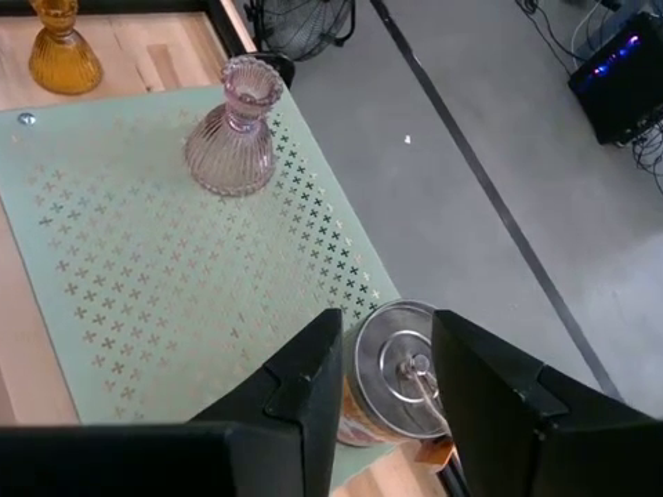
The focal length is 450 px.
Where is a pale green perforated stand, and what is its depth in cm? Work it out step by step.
Pixel: (183, 275)
Edge pixels: (31, 285), (333, 177)
Size in the image = √((333 - 31)² + (285 - 177)²) = 321 px
True size ≈ 22.4 cm
Depth = focal length × true size / size in the image = 450 × 22.4 / 321 = 31.4 cm
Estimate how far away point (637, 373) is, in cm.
186.0
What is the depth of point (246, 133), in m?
0.310
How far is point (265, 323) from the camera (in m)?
0.310
